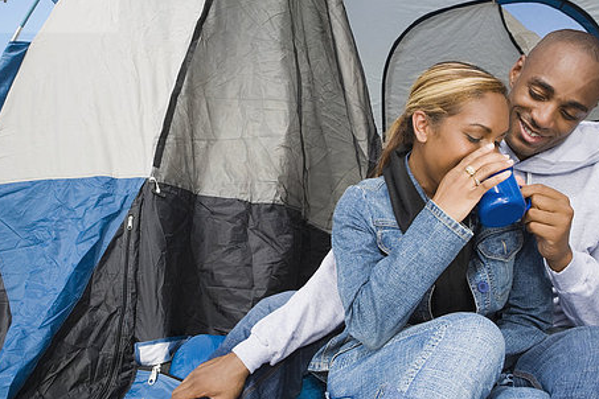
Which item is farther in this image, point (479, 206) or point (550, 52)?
point (550, 52)

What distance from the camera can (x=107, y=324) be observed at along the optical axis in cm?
165

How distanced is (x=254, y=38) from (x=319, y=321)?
100 centimetres

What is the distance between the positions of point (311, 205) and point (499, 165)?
1.09 m

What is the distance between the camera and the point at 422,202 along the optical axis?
1163mm

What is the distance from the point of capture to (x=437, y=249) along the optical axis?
98 centimetres

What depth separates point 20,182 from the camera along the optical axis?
1792 millimetres

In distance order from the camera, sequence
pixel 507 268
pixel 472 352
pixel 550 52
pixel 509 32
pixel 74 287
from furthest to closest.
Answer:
1. pixel 509 32
2. pixel 74 287
3. pixel 550 52
4. pixel 507 268
5. pixel 472 352

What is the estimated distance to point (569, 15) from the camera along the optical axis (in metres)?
2.66

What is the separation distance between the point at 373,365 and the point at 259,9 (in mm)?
1301

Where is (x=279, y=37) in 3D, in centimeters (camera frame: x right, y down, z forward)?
(-6, -51, 197)

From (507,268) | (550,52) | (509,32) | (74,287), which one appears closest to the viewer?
(507,268)

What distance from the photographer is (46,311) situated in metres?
1.56

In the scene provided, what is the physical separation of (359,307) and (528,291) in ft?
1.13

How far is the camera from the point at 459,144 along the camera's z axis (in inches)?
44.2

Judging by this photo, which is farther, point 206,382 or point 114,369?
point 114,369

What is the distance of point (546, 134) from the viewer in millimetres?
1349

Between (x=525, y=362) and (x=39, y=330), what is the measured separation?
1.12 meters

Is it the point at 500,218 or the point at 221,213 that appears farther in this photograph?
the point at 221,213

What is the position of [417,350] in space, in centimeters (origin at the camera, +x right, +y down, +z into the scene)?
(18, 24, 97)

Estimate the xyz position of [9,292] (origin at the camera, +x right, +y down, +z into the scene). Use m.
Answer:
(-0.76, 0.25, 1.67)

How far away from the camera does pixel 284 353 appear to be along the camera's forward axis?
1321 mm

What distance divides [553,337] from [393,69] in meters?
1.90
